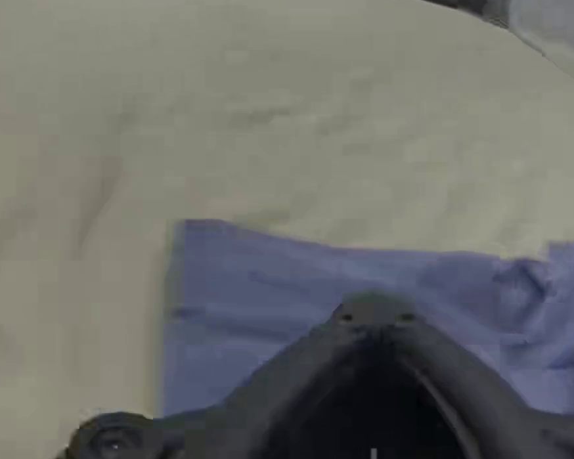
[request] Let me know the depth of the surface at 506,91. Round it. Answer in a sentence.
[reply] In this image, the depth of the surface at 506,91 is roughly 0.55 m.
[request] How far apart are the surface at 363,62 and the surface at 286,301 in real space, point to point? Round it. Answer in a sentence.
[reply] The vector from the surface at 363,62 to the surface at 286,301 has a length of 0.42 m.
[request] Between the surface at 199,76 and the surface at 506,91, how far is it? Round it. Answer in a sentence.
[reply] Between the surface at 506,91 and the surface at 199,76, the distance is 0.52 m.
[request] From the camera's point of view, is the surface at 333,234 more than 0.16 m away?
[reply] yes
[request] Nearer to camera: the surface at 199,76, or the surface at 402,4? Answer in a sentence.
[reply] Comparing how far the surface at 199,76 and the surface at 402,4 are from the camera, the nearer is the surface at 199,76.
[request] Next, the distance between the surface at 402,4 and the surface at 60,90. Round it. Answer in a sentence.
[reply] A string stretched from the surface at 402,4 to the surface at 60,90 would measure 0.85 m.
